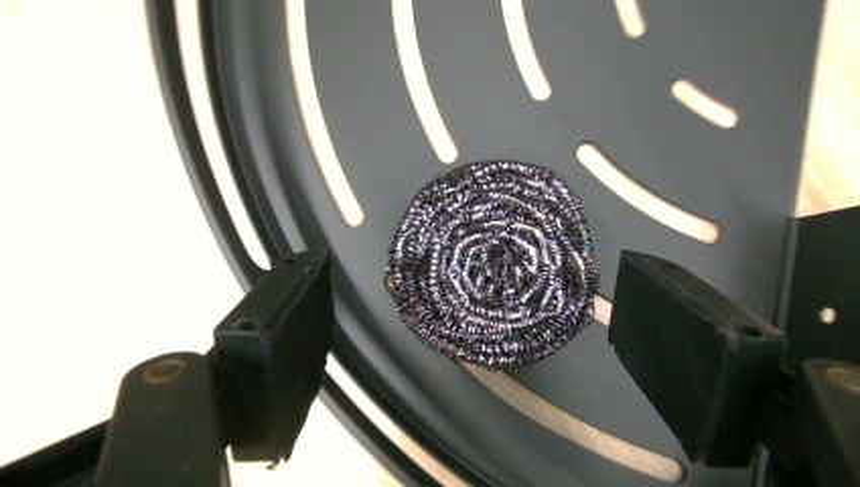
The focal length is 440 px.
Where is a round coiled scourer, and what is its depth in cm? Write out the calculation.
Pixel: (491, 272)
Endpoints: (457, 168), (523, 364)
Apparent size = sqrt((523 - 457)**2 + (364 - 168)**2) = 207 px
True size ~ 5.7 cm
Distance = focal length * true size / apparent size = 440 * 5.7 / 207 = 12.1 cm
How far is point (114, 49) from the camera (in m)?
0.170
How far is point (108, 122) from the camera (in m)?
0.168
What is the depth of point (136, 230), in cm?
16.4
